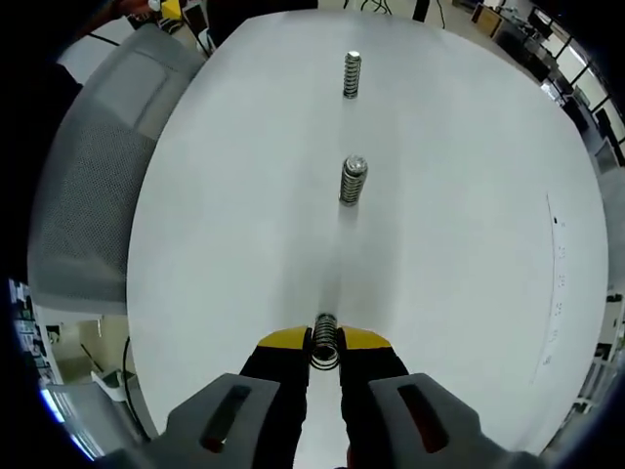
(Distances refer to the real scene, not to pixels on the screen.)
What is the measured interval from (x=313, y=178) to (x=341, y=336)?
127mm

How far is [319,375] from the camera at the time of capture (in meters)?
0.15

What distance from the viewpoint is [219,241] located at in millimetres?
167

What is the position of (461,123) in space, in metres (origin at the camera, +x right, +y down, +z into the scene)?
(0.169, -0.139, 0.178)

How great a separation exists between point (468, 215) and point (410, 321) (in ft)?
0.37

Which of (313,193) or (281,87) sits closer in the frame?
(313,193)

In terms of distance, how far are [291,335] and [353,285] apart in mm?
73

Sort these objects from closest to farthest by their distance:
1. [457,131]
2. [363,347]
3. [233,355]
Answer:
1. [363,347]
2. [233,355]
3. [457,131]

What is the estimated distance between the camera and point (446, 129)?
0.18m

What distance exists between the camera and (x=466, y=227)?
6.27 inches

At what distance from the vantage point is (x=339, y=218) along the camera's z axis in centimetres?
16.6

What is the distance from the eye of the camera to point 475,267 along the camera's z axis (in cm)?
15.3

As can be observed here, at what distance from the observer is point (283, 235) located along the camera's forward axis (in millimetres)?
165

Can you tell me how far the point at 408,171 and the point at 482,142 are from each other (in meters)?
0.13

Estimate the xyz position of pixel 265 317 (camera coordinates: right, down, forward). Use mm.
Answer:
(-46, 64, 155)

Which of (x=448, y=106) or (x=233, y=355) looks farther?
(x=448, y=106)

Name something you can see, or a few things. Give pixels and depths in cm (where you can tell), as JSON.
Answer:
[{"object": "spring", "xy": [324, 354]}, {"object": "table", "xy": [225, 215], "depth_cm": 17.1}]

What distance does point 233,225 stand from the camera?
169 mm
